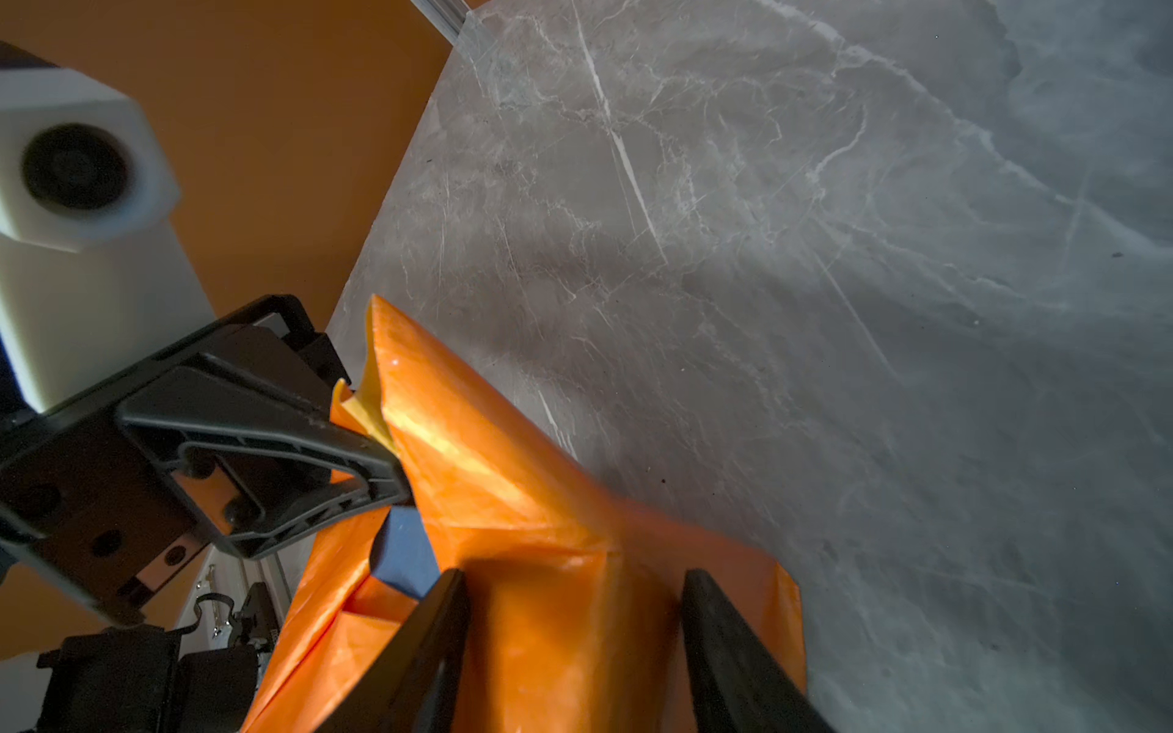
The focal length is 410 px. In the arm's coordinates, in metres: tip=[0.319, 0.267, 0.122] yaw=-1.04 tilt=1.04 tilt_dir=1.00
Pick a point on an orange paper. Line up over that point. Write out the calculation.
Orange paper: pixel (572, 561)
Spot straight below the gripper: (576, 592)
Offset right in the image ≈ 0.010 m
Offset up in the image ≈ 0.006 m
Image right, in the arm's axes = (cos(yaw), sin(yaw)) = (cos(-1.04), sin(-1.04)) = (0.506, -0.862)
Image up, in the arm's axes = (-sin(yaw), cos(yaw)) = (0.862, 0.506)
Move = offset right · image right + offset up · image up = 0.010 · (0.506, -0.862) + 0.006 · (0.862, 0.506) = (0.010, -0.006) m
New position = tip + move = (0.319, 0.267) + (0.010, -0.006) = (0.329, 0.261) m
Distance to move = √(0.010² + (-0.006)²) = 0.012 m
Already lined up (within 0.02 m)? 0.012 < 0.02, so yes
